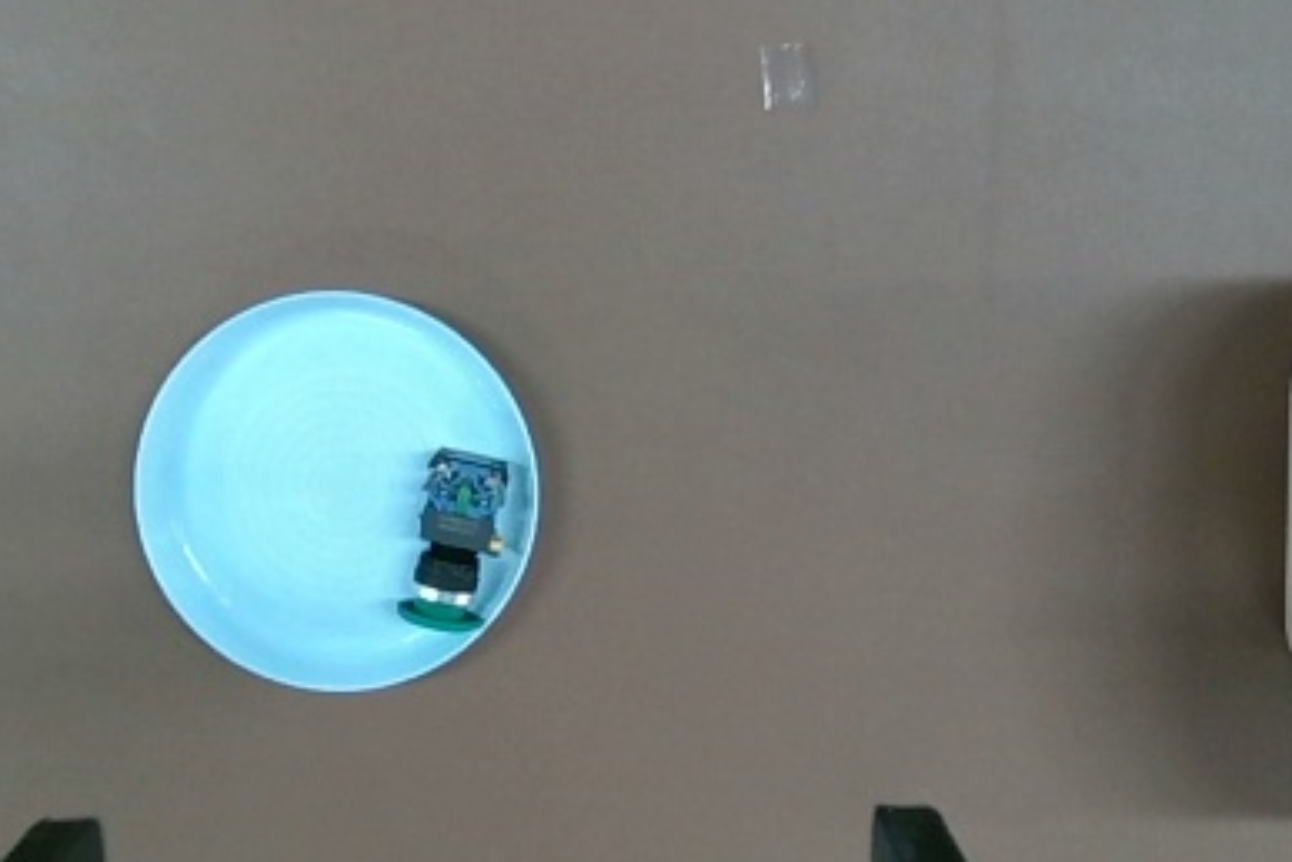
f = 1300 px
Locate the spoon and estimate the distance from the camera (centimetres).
I can't see the spoon here.
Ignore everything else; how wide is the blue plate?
18.4 cm
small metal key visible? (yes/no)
no
